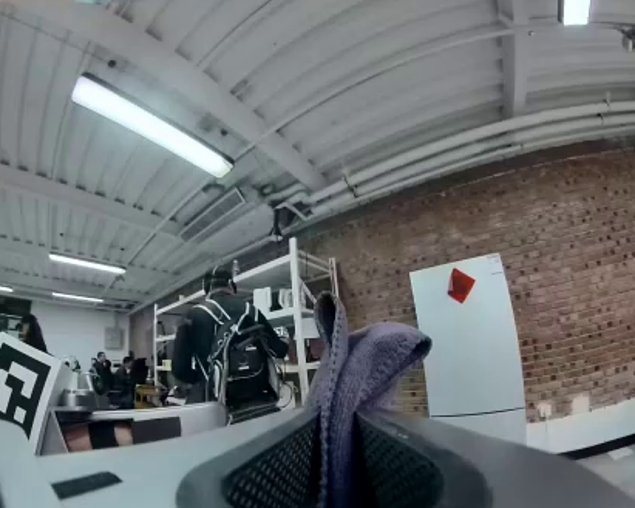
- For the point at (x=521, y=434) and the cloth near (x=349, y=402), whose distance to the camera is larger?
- the point at (x=521, y=434)
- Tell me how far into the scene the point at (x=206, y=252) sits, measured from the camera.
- approximately 350.4 cm
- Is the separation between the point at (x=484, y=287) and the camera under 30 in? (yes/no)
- no
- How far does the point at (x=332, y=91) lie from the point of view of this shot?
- approximately 161.6 cm
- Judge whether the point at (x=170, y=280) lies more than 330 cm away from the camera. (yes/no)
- yes
